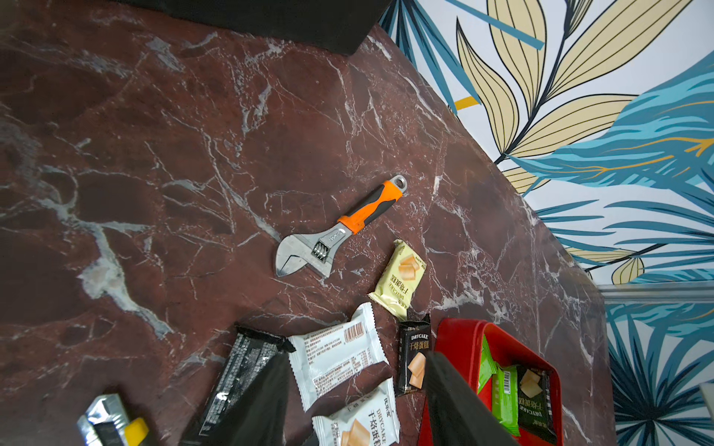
The left/right gap between the gripper fingers and the red storage box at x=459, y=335 measures 12.2 cm right.
Out of the white packet at x=365, y=425 and the black packet at x=256, y=346, the TCP is closer to the black packet.
The distance separating the cream packet at x=402, y=274 from the fingertips is 20.4 cm.
Along the gripper's pointing direction, the red storage box lies ahead of the fingertips by 14.4 cm.
